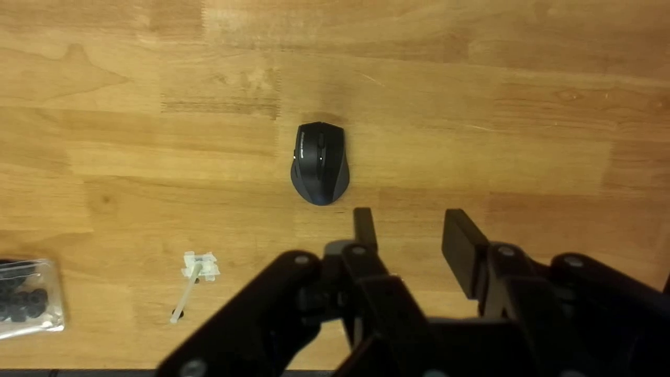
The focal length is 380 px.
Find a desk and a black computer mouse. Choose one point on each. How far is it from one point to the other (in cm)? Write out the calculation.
Desk: at (550, 162), depth: about 49.1 cm
Black computer mouse: at (319, 166), depth: about 45.0 cm
Gap in the image plane: about 29.4 cm
Depth gap = 49.1 - 45.0 = 4.1 cm
Distance = sqrt(gap in the image plane^2 + depth gap^2) = sqrt(29.4^2 + 4.1^2) = 29.7 cm
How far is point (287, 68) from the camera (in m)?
0.435
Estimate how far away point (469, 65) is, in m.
0.445
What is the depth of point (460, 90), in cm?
45.4
